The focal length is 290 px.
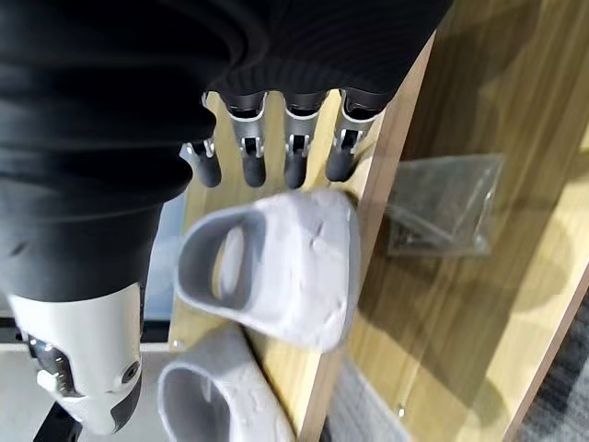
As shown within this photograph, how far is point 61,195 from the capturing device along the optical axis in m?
0.05

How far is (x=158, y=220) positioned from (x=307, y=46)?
53 millimetres

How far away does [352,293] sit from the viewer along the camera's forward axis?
144 millimetres

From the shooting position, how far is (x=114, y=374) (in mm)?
83

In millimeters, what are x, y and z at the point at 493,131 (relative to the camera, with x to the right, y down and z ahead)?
(201, -98, 275)

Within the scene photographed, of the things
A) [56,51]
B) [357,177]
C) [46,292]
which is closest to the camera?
[56,51]

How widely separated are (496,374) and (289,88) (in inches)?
12.64

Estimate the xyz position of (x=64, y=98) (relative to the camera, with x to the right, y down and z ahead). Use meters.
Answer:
(-0.033, -0.021, 0.045)

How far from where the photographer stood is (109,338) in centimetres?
7.6

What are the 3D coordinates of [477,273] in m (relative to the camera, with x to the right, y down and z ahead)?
(0.192, 0.037, 0.285)

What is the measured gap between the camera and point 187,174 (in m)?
0.07

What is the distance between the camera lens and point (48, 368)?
0.242 ft

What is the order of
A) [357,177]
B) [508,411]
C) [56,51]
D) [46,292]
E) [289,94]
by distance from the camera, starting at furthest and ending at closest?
[508,411] > [357,177] > [289,94] > [46,292] > [56,51]

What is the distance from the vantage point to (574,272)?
22.2cm

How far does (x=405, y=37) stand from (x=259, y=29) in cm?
3.2

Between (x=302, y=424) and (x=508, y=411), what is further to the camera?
(x=508, y=411)

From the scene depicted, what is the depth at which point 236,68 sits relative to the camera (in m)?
0.06

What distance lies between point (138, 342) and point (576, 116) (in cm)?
33.3

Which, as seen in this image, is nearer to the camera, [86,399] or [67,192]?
[67,192]

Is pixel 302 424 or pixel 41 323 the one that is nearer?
pixel 41 323

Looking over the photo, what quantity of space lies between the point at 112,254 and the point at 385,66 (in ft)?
0.26

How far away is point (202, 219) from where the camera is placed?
23.1 centimetres

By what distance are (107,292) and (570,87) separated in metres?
0.34
